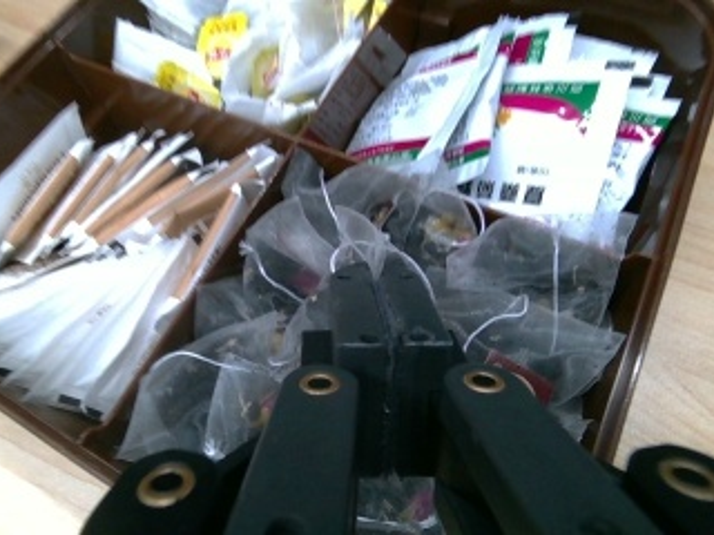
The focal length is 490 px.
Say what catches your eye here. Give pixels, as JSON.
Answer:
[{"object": "mesh tea bags", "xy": [483, 279]}]

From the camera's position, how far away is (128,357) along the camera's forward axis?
0.15 m

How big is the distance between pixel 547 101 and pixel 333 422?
167 mm

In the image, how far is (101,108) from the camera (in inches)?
8.59

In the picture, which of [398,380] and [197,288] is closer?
[398,380]

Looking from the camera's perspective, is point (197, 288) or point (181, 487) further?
point (197, 288)

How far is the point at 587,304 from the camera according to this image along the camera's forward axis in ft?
0.48

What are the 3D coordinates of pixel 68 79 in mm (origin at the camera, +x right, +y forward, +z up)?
(-130, 210, 85)

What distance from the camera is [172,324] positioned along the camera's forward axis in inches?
6.08

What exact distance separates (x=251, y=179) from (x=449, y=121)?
0.253 ft

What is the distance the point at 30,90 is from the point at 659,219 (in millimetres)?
245

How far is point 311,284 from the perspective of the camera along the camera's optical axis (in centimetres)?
16.1

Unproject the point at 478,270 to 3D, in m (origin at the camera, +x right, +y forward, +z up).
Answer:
(0.037, 0.151, -0.001)

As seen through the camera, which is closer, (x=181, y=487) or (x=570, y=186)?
(x=181, y=487)

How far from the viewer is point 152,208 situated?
0.18 meters

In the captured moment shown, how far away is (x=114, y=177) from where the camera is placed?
200 millimetres

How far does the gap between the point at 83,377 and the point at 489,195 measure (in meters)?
0.15

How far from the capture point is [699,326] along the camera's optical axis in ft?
0.65
